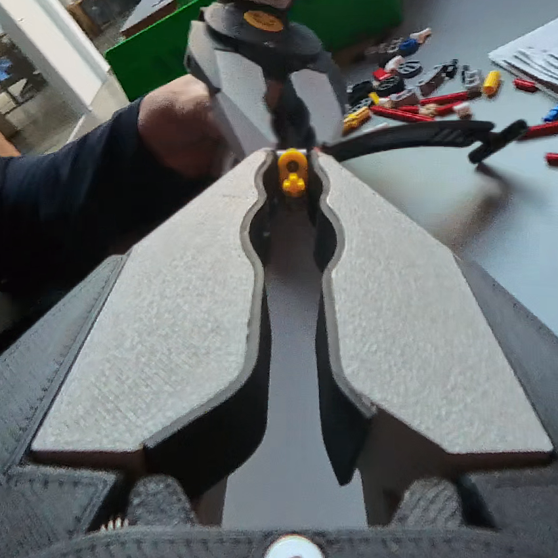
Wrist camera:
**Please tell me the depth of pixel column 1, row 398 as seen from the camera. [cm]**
7.4 cm.

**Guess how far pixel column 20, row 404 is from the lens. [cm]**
7.3 cm.

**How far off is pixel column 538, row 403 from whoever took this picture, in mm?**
72 mm.

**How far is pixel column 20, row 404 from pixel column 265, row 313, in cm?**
3.8 cm.

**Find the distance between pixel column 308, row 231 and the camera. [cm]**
30.3 cm.

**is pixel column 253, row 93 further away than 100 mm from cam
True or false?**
True.

